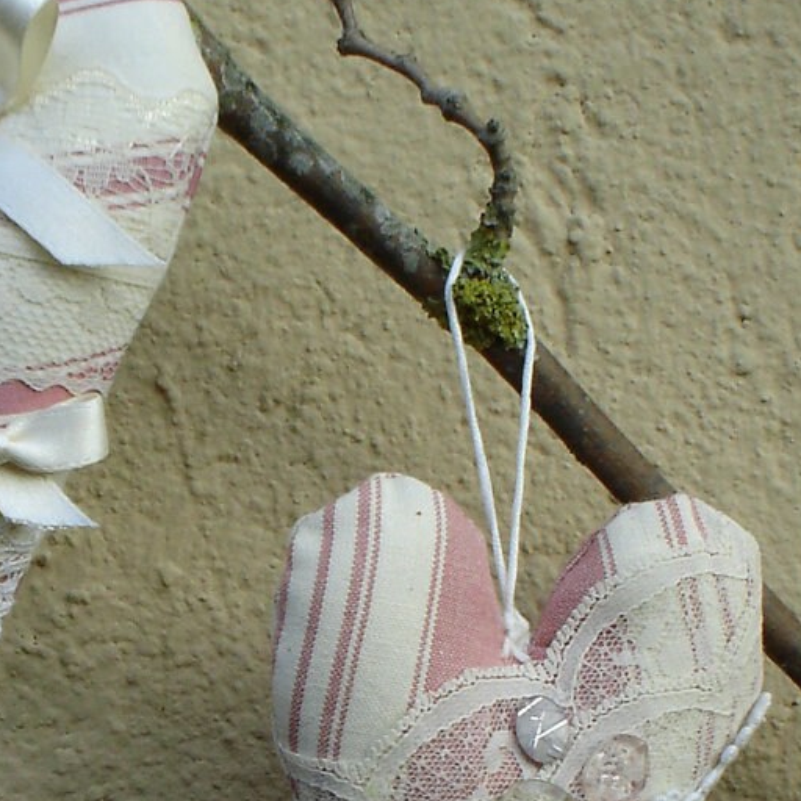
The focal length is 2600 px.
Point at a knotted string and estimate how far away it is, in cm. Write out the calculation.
Pixel: (481, 456)
Opposite edges: (462, 254), (523, 657)
Apparent span = sqrt((523 - 462)^2 + (657 - 254)^2) = 408 px
True span ≈ 7.9 cm
Depth = focal length * true span / apparent span = 2600 * 7.9 / 408 = 50.3 cm
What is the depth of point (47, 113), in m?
0.438
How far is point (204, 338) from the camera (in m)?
0.539
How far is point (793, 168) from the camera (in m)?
0.574
